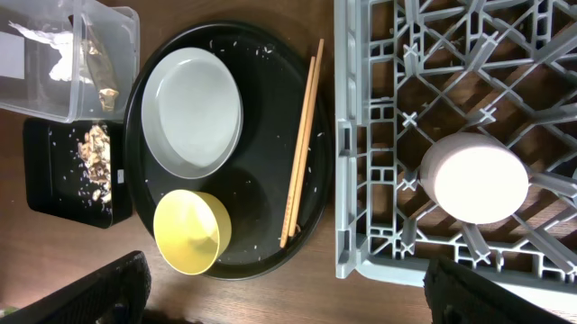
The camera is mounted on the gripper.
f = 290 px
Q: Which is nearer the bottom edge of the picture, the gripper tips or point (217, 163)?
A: The gripper tips.
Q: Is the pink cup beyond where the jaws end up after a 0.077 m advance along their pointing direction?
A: Yes.
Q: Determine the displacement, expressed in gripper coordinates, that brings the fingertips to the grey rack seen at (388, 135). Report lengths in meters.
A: Right: 0.111 m; down: 0.036 m; forward: 0.233 m.
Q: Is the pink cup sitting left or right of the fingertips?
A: Right.
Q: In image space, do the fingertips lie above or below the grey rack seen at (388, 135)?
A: Below.
